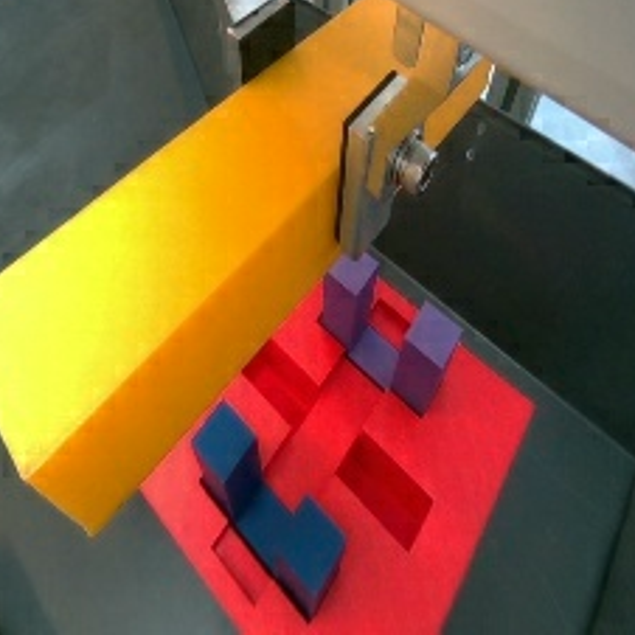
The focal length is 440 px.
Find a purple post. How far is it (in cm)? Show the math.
Location: (431, 341)
Edge pixels: (403, 349), (444, 367)
Size in pixels = √((444 - 403)² + (367 - 349)²) = 45 px
Physical size ≈ 2.9 cm
Depth = focal length · physical size / size in pixels = 440 · 2.9 / 45 = 28.4 cm
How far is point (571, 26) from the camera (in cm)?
5.2
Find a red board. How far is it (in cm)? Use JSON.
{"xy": [414, 498], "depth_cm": 32.7}
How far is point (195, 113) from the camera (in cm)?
57.6
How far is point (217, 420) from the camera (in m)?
0.279
